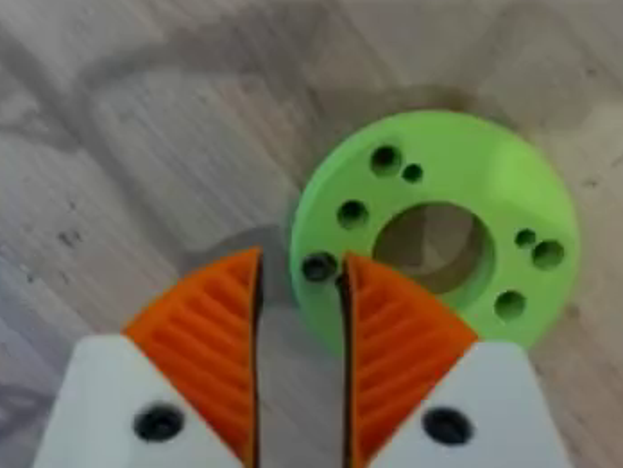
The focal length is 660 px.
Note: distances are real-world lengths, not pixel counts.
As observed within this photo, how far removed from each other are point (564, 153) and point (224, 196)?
11.1 cm

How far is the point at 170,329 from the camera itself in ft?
0.54

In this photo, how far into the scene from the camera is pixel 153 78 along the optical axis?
0.686 feet

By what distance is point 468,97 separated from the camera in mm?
212

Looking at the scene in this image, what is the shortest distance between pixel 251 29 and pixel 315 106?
0.102 feet

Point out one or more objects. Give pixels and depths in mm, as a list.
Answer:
- green disc [448, 246]: 214 mm

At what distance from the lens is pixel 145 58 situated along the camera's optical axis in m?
0.21

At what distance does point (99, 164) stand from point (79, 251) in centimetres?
3.1

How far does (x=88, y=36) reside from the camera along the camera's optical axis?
0.21 meters

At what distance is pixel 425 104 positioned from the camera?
21.2 cm

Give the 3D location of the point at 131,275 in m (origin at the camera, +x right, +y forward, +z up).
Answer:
(-0.062, 0.224, -0.014)

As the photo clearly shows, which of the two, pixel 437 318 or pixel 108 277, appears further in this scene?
pixel 108 277

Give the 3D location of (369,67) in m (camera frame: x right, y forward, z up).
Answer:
(0.018, 0.209, 0.052)

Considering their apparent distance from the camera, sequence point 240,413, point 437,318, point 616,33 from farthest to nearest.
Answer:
point 616,33
point 437,318
point 240,413

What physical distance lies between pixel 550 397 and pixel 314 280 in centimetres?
10.3

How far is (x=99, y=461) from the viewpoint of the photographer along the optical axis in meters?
0.12

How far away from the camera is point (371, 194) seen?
192 mm

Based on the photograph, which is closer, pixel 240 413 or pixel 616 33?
pixel 240 413
